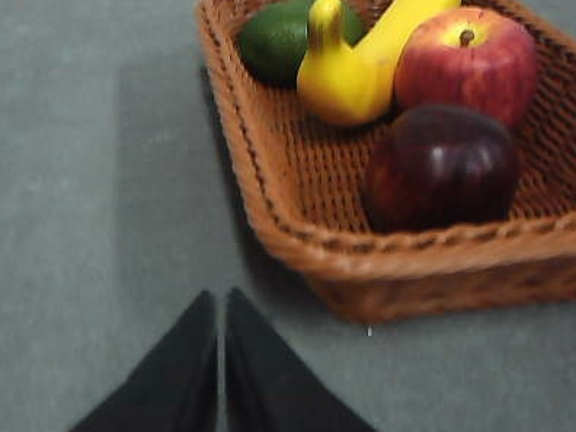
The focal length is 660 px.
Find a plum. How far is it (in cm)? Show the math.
Location: (441, 165)
Edge pixels: (360, 176), (516, 156)
Size in pixels = √((516 - 360)² + (176 - 156)²) = 157 px
Actual size ≈ 6.7 cm
Depth = focal length · actual size / size in pixels = 660 · 6.7 / 157 = 28.2 cm
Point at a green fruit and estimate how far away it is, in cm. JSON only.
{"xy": [277, 38], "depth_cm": 41.5}
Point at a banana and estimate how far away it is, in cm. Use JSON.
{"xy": [374, 48], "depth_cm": 37.2}
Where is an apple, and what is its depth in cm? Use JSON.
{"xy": [467, 63], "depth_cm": 32.2}
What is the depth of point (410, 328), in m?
0.273
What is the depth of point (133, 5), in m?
0.622
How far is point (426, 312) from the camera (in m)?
0.268
